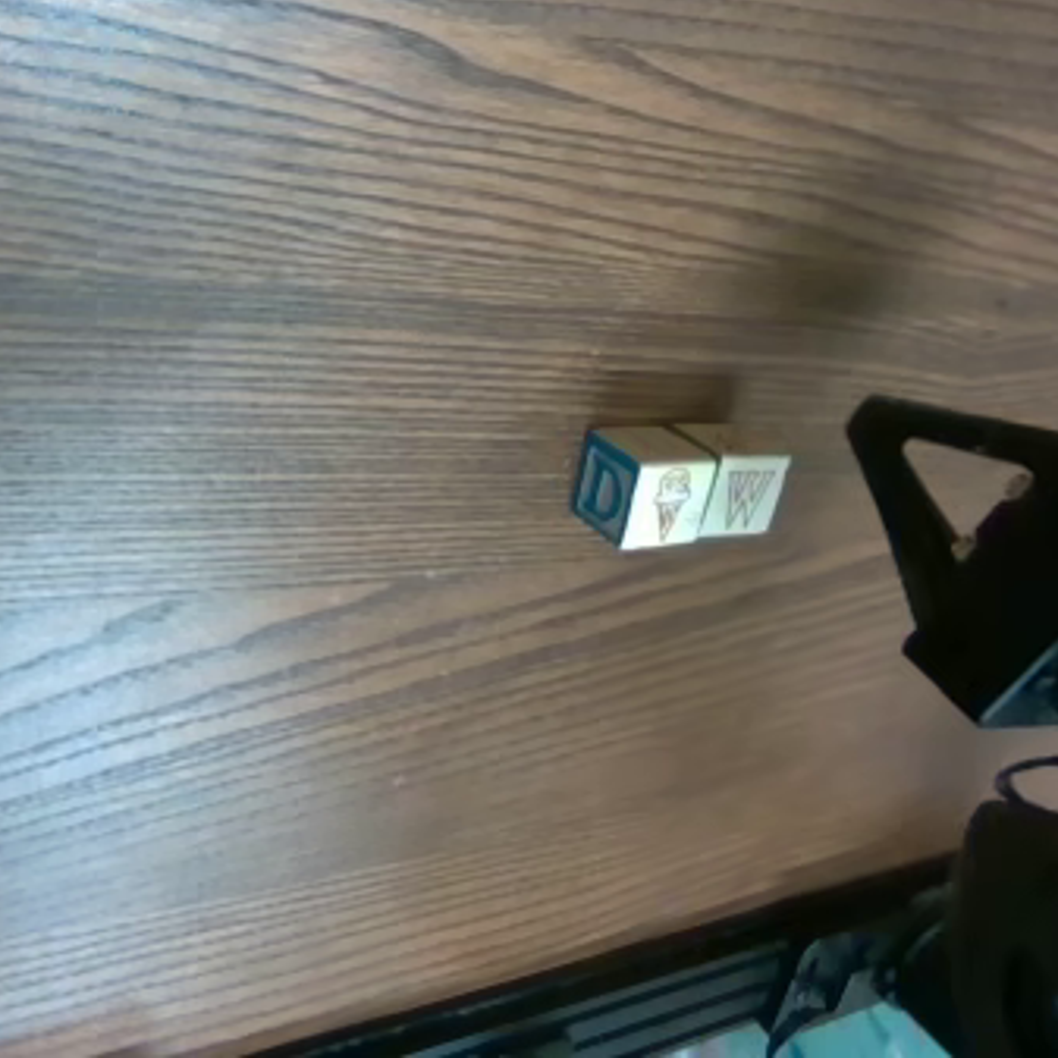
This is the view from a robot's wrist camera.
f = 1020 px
estimated width of the block seen at (645, 466)	4 cm
the block seen at (645, 466) camera distance	31 cm
